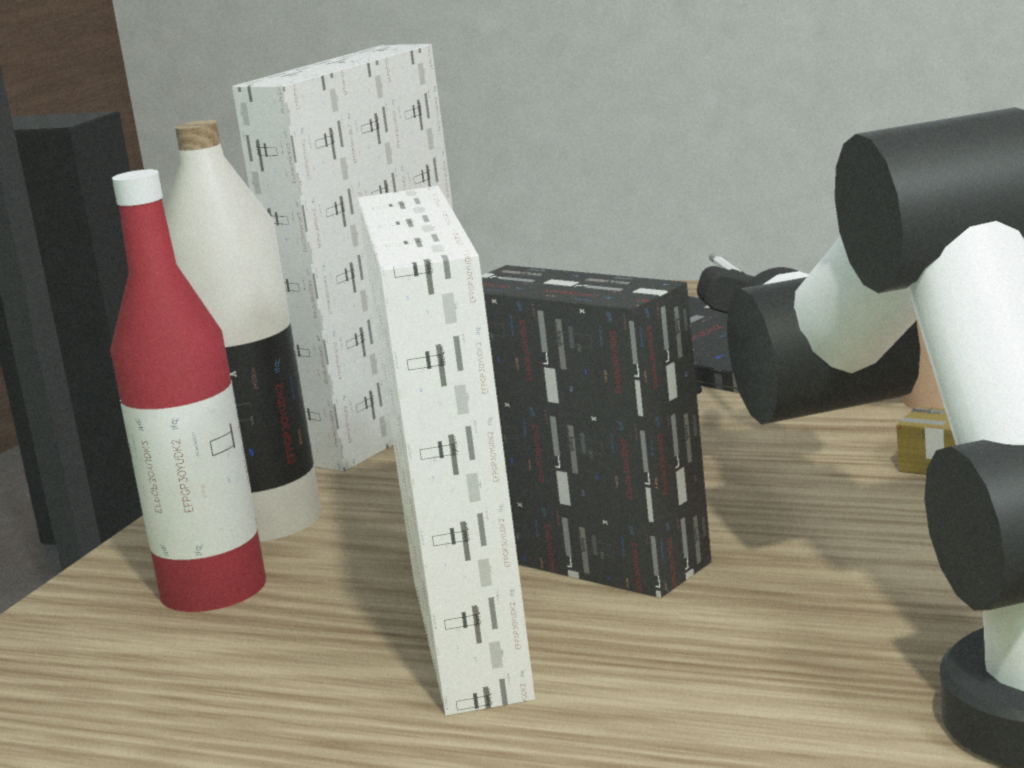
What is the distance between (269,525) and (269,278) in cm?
18.8

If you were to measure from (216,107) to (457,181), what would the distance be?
0.699 meters

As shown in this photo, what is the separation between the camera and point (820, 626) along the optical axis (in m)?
1.070

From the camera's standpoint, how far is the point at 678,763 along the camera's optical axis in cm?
93.9

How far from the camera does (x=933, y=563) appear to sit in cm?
113.4

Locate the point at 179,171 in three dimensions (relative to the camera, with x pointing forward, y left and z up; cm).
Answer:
(124.8, 24.0, 15.4)

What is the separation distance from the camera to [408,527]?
3.740 ft

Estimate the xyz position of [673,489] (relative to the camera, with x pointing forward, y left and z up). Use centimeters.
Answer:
(112.8, -10.6, -6.9)

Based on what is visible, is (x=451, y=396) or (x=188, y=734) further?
(x=188, y=734)

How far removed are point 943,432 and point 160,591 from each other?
573mm

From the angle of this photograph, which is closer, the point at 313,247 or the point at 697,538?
the point at 697,538

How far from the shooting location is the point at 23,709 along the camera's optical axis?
42.90 inches

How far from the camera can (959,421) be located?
2.958 feet

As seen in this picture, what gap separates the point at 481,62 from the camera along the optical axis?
4042 mm

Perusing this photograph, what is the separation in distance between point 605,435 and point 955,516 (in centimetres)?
28.2

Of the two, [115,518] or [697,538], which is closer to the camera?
[697,538]

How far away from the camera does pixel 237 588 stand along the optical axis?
120.1 centimetres

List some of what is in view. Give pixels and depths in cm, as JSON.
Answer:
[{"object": "box", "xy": [310, 198], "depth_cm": 135.9}]
